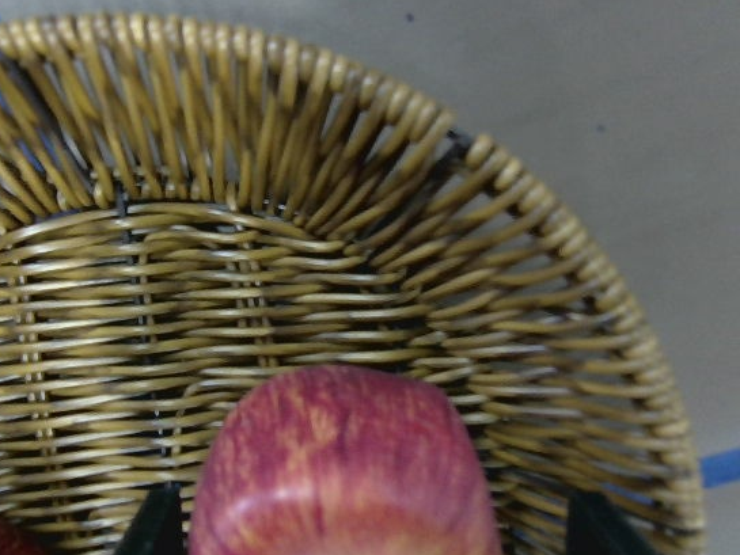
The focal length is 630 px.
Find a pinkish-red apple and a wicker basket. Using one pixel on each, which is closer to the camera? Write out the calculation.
Pinkish-red apple: at (341, 491), depth ≈ 11.1 cm
Wicker basket: at (277, 246), depth ≈ 15.8 cm
Depths: 11.1 < 15.8
Closer: pinkish-red apple
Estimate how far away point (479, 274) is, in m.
0.144
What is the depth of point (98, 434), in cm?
16.9
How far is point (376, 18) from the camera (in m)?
0.154
